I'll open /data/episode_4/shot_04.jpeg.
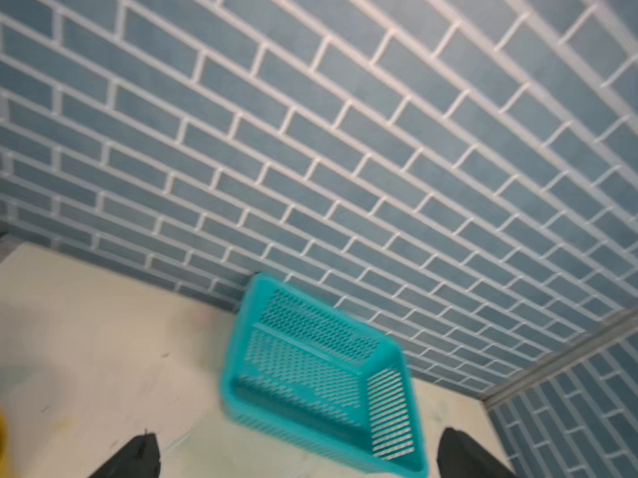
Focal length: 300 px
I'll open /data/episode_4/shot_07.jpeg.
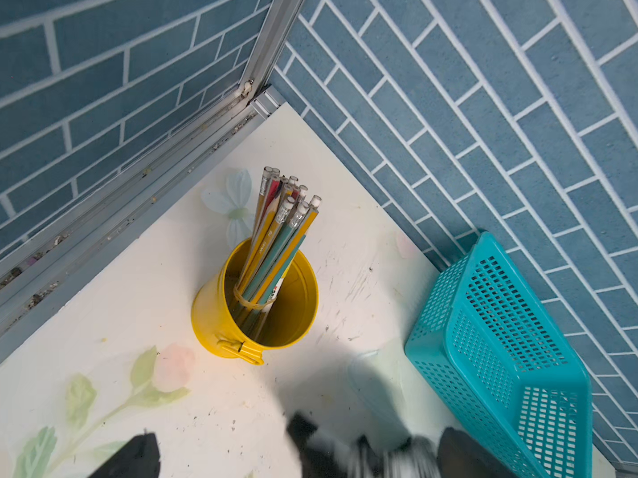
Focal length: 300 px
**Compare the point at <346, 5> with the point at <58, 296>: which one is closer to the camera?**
That would be the point at <58, 296>.

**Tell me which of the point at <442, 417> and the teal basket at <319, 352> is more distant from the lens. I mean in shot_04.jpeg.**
It would be the point at <442, 417>.

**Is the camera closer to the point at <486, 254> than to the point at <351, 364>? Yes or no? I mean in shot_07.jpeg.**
no

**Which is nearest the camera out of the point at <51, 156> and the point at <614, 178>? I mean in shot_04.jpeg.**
The point at <51, 156> is in front.

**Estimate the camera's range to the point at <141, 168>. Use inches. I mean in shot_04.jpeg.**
I'd estimate 17.0 inches.

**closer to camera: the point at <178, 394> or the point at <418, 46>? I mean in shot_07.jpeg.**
The point at <178, 394> is the nearer one.

